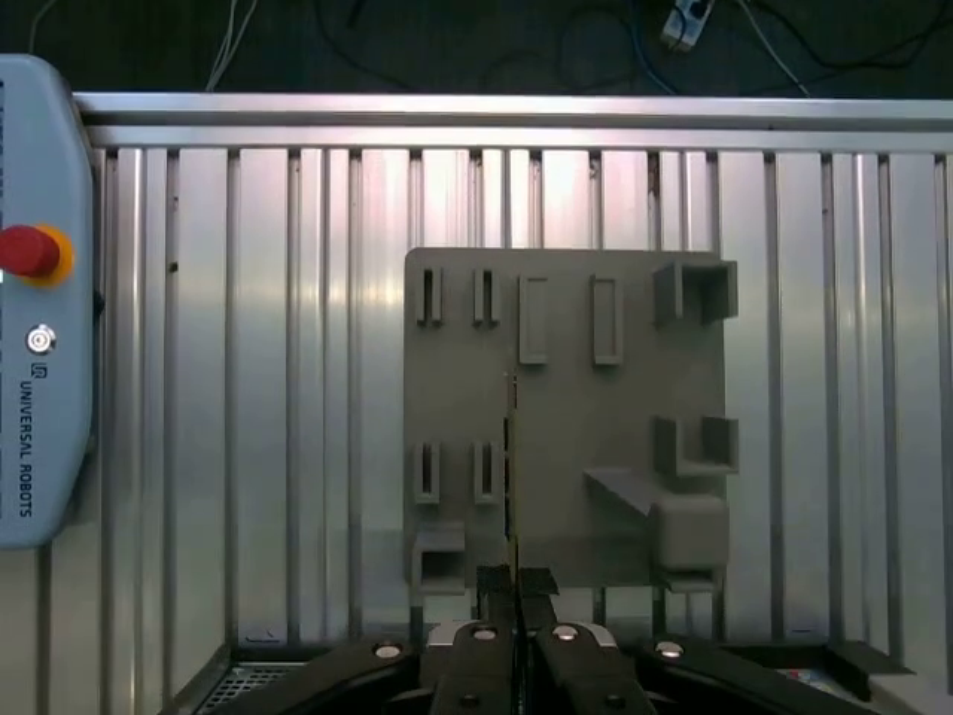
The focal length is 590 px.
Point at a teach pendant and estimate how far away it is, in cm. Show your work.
Position in the image: (37, 313)
Endpoints: (47, 63), (47, 541)
Size in the image = 541 - 63 = 478 px
Actual size: about 28.6 cm
Depth = focal length * actual size / size in the image = 590 * 28.6 / 478 = 35.3 cm
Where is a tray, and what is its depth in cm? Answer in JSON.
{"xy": [596, 417], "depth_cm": 37.9}
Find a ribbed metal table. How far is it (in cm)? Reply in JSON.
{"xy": [268, 373], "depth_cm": 38.1}
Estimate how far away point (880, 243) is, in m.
0.40
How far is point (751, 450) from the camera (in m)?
0.39
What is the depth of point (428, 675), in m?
0.10
